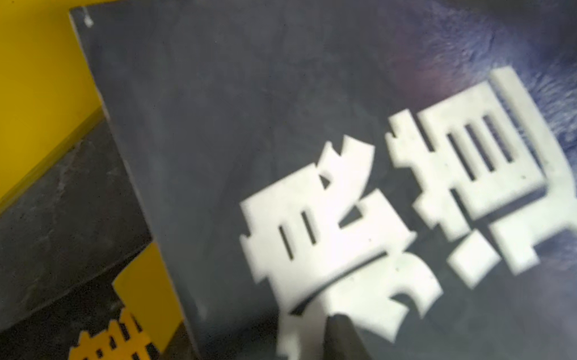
What distance separates the surface at (x=252, y=75) from the camera in inches? Reply in plain English.
The camera is 3.8 inches from the surface at (x=252, y=75).
Less than 5.9 inches from the camera: is that where the surface at (x=434, y=283) is? Return a boolean.
True
Distance of the surface at (x=446, y=323) from the lens in inches? Reply in plain English.
3.9 inches or so.
the surface at (x=227, y=263) vs the surface at (x=88, y=356), which is further away
Reply in plain English.
the surface at (x=88, y=356)
Depth estimate for the surface at (x=16, y=56), please. Measure in inches. Reply in plain English.
4.8 inches.
please estimate depth for the surface at (x=261, y=153)
Measure in inches. Reply in plain English.
Roughly 3.8 inches.
Give an estimate of the distance between the surface at (x=227, y=263) and the surface at (x=252, y=75). Measure in inches. Reply in plain English.
I get 1.7 inches.
